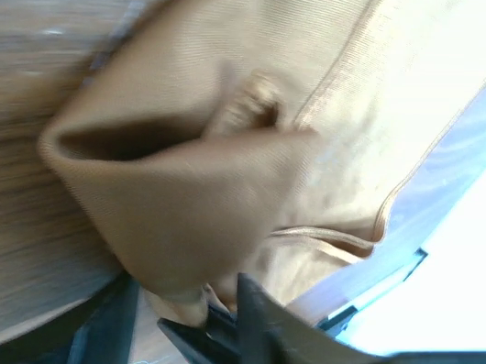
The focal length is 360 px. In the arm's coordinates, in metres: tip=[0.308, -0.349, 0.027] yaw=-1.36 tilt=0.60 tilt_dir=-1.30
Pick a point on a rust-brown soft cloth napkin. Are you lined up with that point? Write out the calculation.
Rust-brown soft cloth napkin: at (249, 137)
Going straight down, the gripper lands at: (168, 254)
Gap right in the picture ≈ 0.021 m
Gap up in the picture ≈ 0.063 m
Picture right, in the arm's axes = (cos(yaw), sin(yaw)) = (cos(-1.36), sin(-1.36)) = (0.209, -0.978)
Picture up, in the arm's axes = (-sin(yaw), cos(yaw)) = (0.978, 0.209)
Move = gap right · picture right + gap up · picture up = 0.021 · (0.209, -0.978) + 0.063 · (0.978, 0.209) = (0.066, -0.007) m
Target = tip + move = (0.308, -0.349) + (0.066, -0.007) = (0.374, -0.356) m
Length of the move = √(0.066² + (-0.007)²) = 0.066 m
Lined up (within 0.02 m)? 0.066 ≥ 0.02, so no
